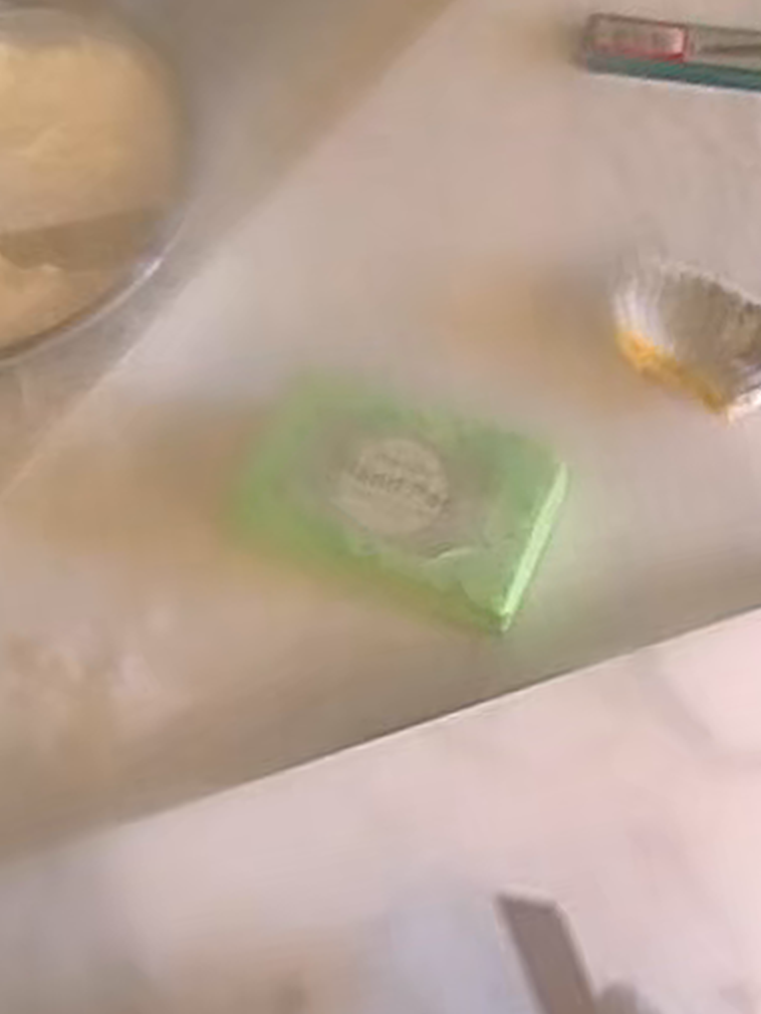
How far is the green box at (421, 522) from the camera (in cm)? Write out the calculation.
Edge pixels: (255, 437), (546, 551)
Real span ≈ 10.1 cm
Span in the image = √((546 - 255)² + (551 - 437)²) = 313 px
Focal length ≈ 1490 px
Depth = focal length · real span / span in the image = 1490 · 10.1 / 313 = 48.1 cm
